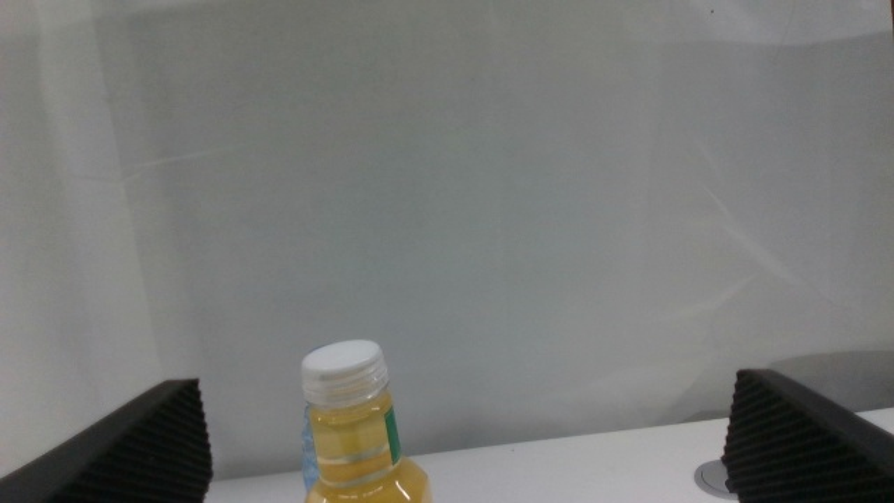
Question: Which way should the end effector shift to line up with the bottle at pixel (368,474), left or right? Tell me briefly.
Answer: Left, I think.

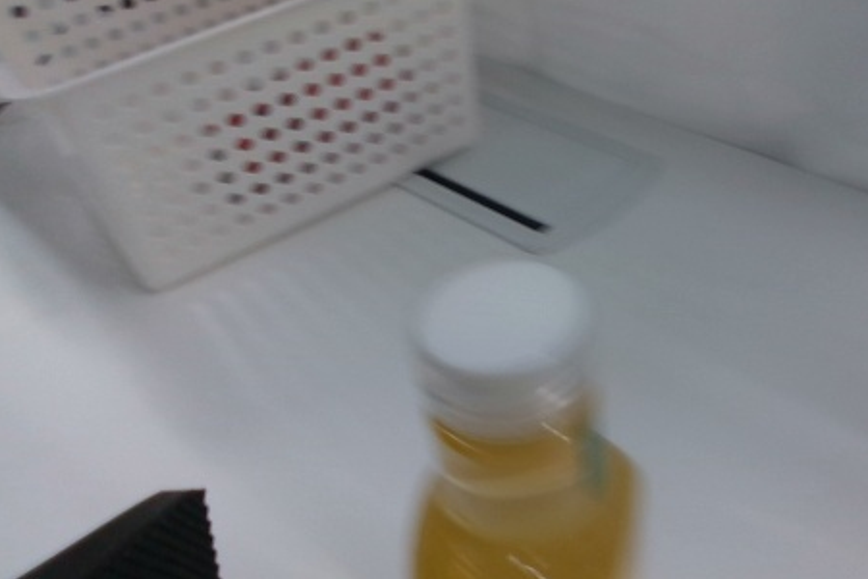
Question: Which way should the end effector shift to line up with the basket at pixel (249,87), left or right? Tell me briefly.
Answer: Left, I think.

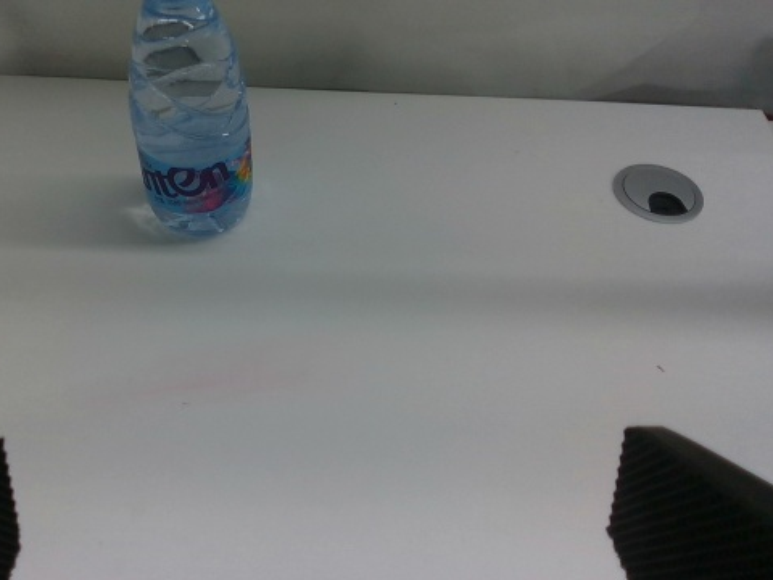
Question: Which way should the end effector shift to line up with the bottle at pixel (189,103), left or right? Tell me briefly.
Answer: Left, I think.

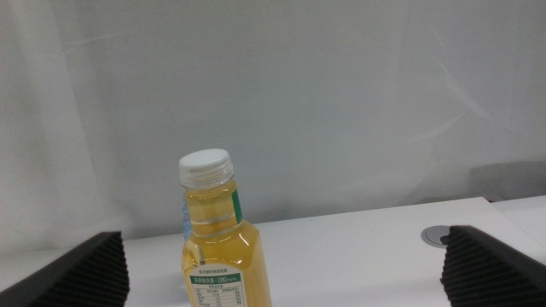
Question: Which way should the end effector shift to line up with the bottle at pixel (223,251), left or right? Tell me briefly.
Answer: Left, I think.

